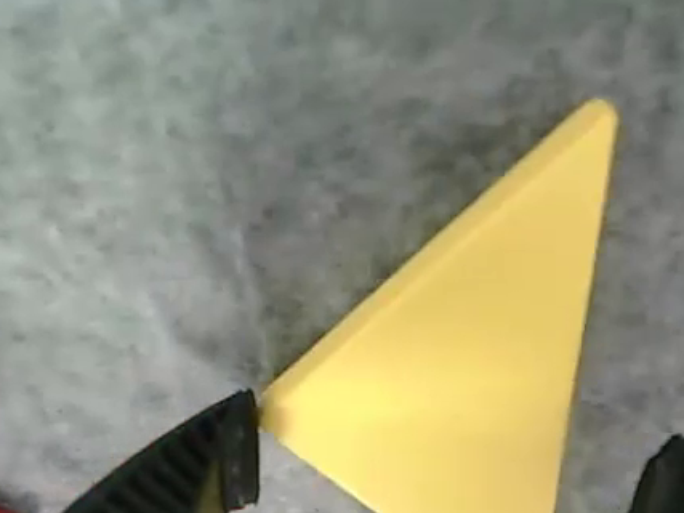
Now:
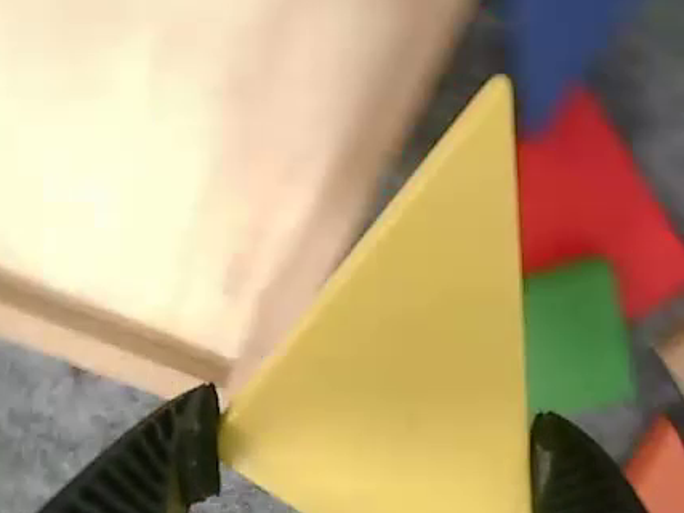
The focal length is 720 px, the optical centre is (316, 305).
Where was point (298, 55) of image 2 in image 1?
out of view
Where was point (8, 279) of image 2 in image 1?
out of view
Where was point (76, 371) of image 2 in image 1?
out of view
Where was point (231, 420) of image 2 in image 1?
moved
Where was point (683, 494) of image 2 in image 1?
out of view
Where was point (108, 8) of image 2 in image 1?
out of view
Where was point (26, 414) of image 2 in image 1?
out of view
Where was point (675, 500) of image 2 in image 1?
out of view
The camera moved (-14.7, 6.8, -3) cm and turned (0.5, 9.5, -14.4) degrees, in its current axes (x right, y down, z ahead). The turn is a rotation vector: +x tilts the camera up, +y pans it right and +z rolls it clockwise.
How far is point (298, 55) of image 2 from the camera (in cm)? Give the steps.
Same point in image 1: out of view, so can't triangulate
Estimated depth ~ 15.3 cm
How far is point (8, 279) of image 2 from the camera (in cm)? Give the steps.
Same point in image 1: out of view, so can't triangulate
Estimated depth ~ 17.8 cm
